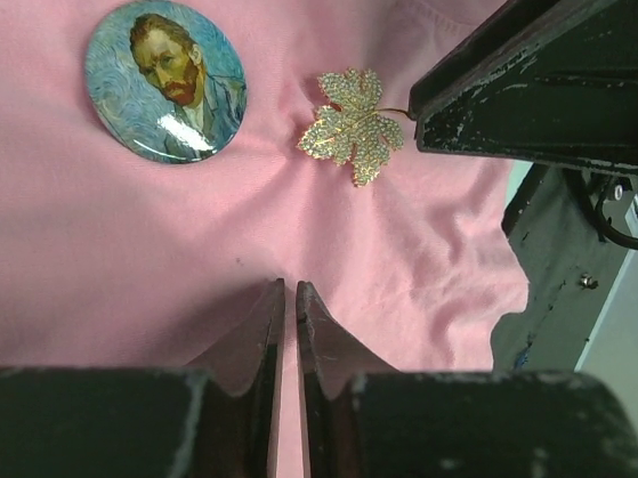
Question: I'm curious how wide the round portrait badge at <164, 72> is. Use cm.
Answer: About 4.4 cm across.

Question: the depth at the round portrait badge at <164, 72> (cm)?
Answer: Roughly 11.9 cm.

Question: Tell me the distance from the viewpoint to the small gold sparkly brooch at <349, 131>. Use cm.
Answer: That's 15.5 cm.

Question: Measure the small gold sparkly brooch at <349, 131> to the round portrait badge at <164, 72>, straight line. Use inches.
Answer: ~2.6 in

